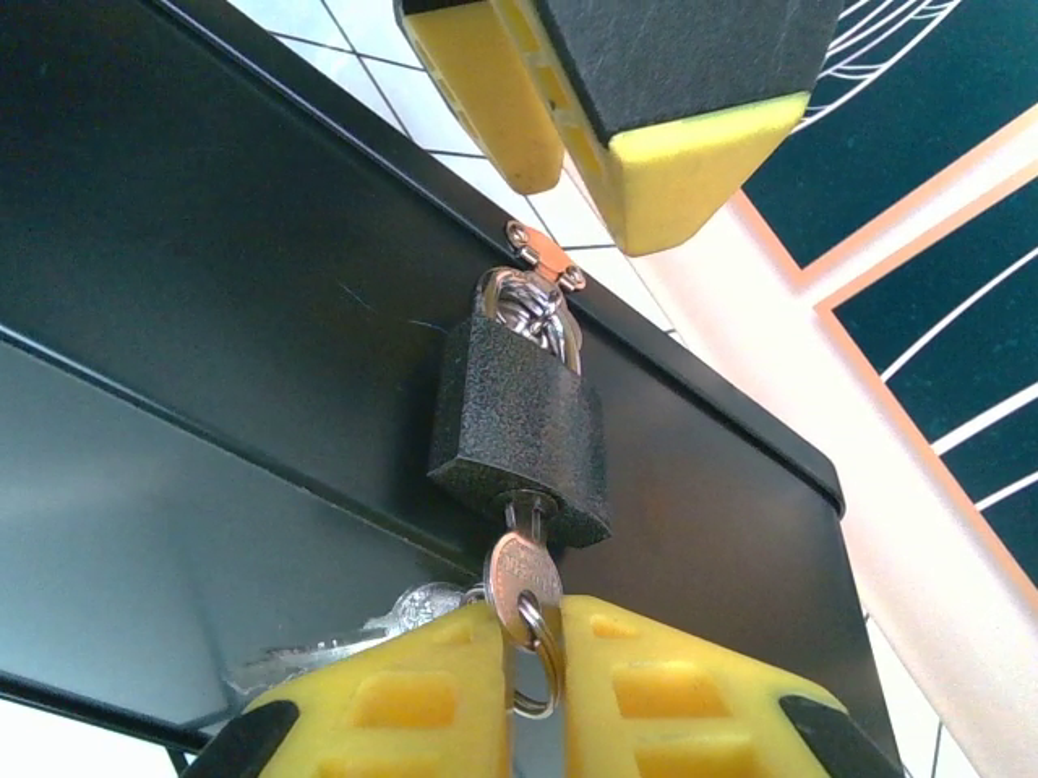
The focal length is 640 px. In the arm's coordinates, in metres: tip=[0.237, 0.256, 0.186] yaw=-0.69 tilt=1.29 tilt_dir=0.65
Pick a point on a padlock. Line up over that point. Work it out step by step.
Padlock: pixel (516, 409)
Spot straight below the gripper: (532, 632)
Gap right in the picture ≈ -0.011 m
Gap up in the picture ≈ 0.030 m
Picture right, in the arm's axes = (cos(yaw), sin(yaw)) = (cos(-0.69), sin(-0.69)) = (0.771, -0.637)
Picture up, in the arm's axes = (-sin(yaw), cos(yaw)) = (0.637, 0.771)
Move = gap right × picture right + gap up × picture up = -0.011 × (0.771, -0.637) + 0.030 × (0.637, 0.771) = (0.011, 0.030) m
Target = tip + move = (0.237, 0.256) + (0.011, 0.030) = (0.248, 0.286) m
Length of the move = √(0.011² + 0.030²) = 0.032 m
Lined up before moving (within 0.02 m)? 0.032 ≥ 0.02, so no
